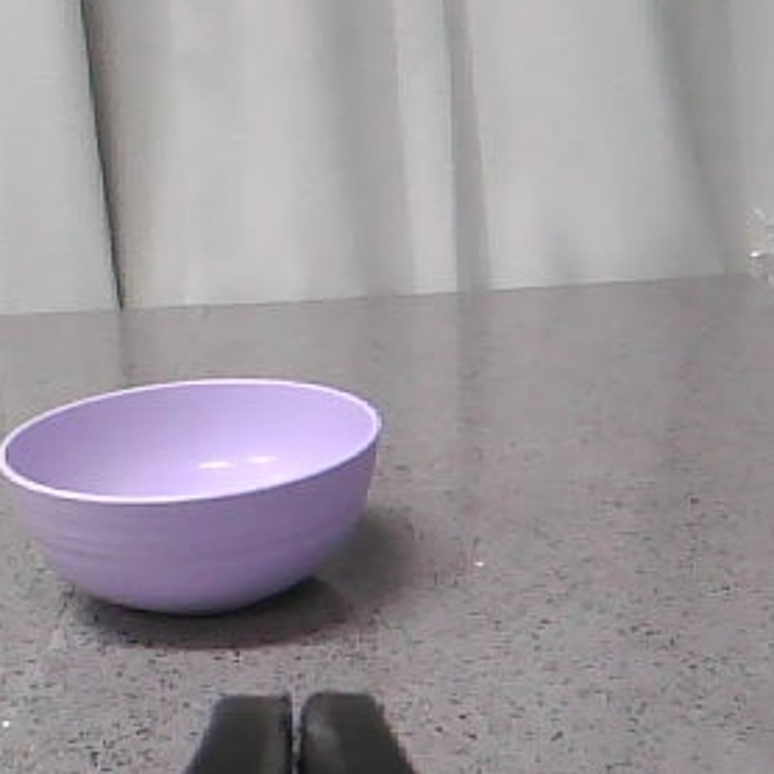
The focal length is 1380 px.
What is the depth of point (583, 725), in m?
0.388
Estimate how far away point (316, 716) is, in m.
0.113
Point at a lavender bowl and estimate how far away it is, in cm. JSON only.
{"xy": [154, 460], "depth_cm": 53.0}
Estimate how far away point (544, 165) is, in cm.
92.8
